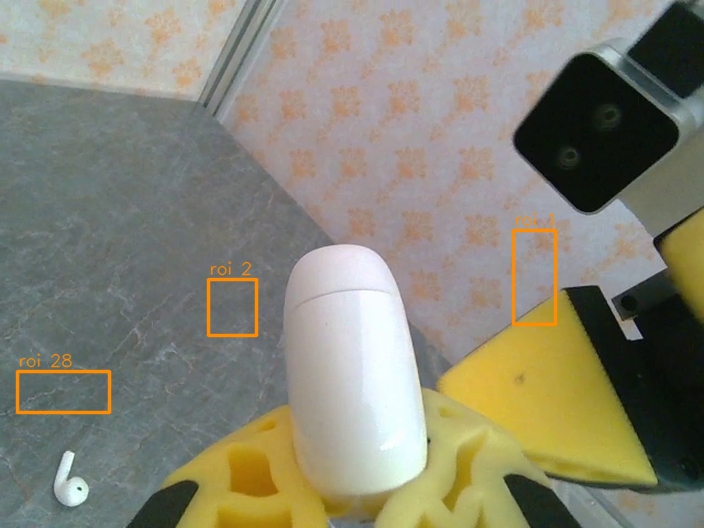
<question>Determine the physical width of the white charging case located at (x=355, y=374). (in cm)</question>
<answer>About 2.1 centimetres.</answer>
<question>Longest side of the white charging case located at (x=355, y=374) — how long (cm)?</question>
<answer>I'd guess 3.9 centimetres.</answer>
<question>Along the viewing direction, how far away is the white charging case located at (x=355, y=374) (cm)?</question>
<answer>The white charging case located at (x=355, y=374) sits about 6.0 centimetres away.</answer>
